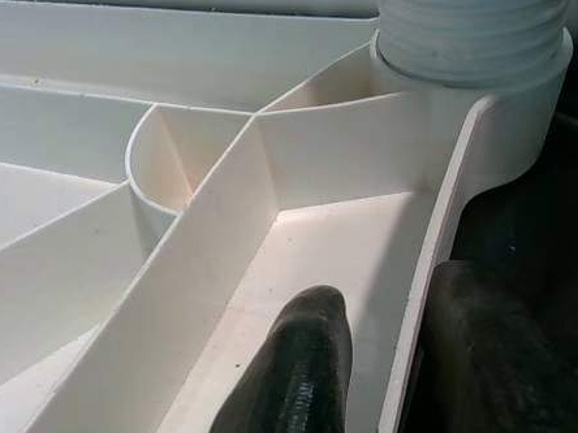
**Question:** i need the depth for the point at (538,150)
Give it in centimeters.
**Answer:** 14.1

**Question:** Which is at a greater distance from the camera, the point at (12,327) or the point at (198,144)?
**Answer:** point at (198,144)

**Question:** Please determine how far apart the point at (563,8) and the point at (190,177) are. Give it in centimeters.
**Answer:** 10.9

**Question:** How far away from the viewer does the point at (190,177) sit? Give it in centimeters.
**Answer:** 16.3

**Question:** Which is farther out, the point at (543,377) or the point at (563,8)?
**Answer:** point at (563,8)

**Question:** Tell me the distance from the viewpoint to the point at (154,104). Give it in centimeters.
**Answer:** 16.0

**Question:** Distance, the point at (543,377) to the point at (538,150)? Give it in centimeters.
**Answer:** 9.6

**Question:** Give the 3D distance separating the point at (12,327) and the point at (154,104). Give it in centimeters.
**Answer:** 7.1

